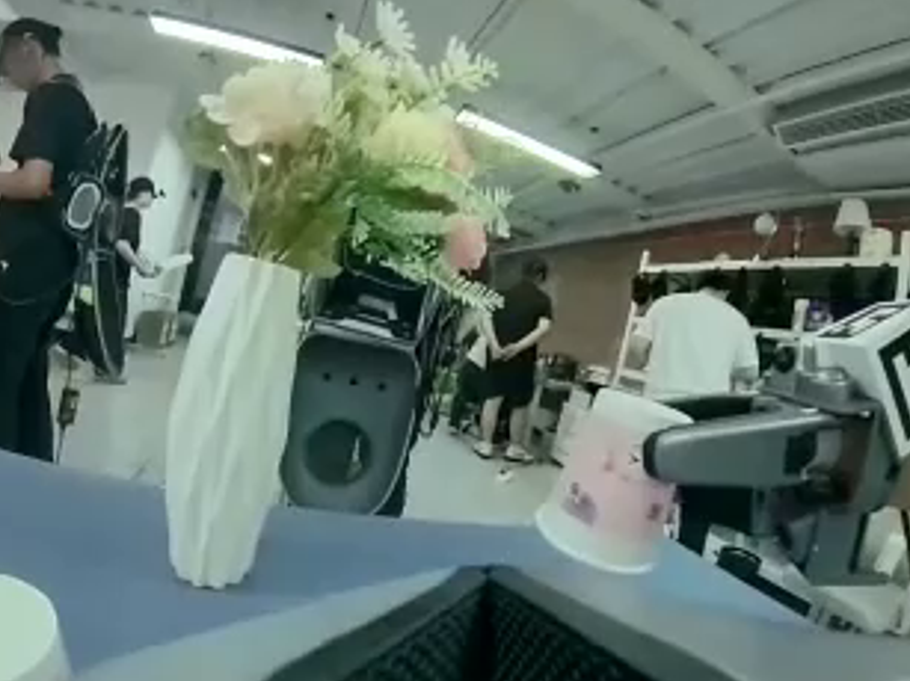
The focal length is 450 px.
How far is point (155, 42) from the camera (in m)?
2.940
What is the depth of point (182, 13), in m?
2.545
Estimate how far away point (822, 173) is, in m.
2.393
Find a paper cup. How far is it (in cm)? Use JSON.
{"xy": [603, 516], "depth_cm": 21.6}
